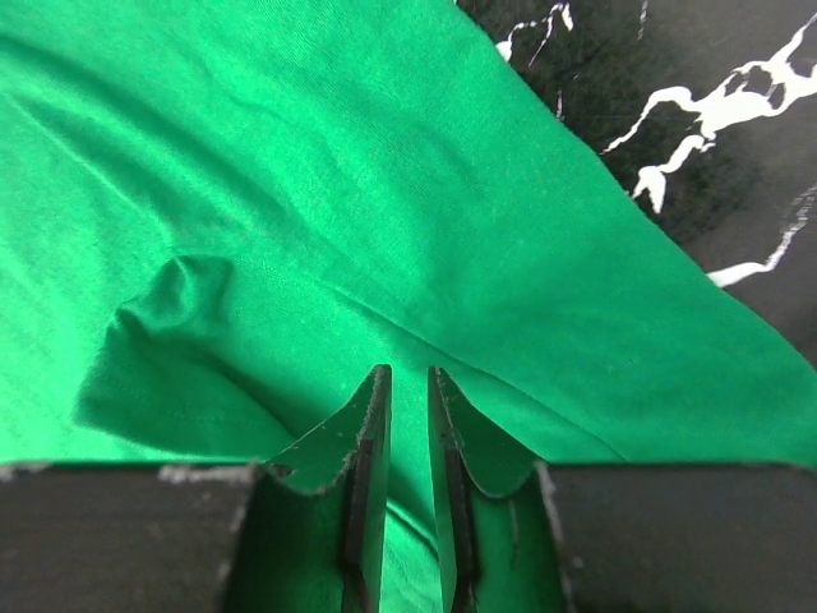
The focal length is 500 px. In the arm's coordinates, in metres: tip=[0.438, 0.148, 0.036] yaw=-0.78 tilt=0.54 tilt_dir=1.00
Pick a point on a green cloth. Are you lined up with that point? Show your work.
Green cloth: pixel (264, 201)
Going straight down, the gripper lands at: (416, 345)
Gap right in the image ≈ -0.048 m
Gap up in the image ≈ 0.048 m
Image right, in the arm's axes = (cos(yaw), sin(yaw)) = (cos(-0.78), sin(-0.78)) = (0.711, -0.703)
Image up, in the arm's axes = (-sin(yaw), cos(yaw)) = (0.703, 0.711)
Move = gap right × image right + gap up × image up = -0.048 × (0.711, -0.703) + 0.048 × (0.703, 0.711) = (0.000, 0.068) m
Target = tip + move = (0.438, 0.148) + (0.000, 0.068) = (0.438, 0.216) m
Length of the move = √(0.000² + 0.068²) = 0.068 m
Lined up (within 0.02 m)? 0.068 ≥ 0.02, so no
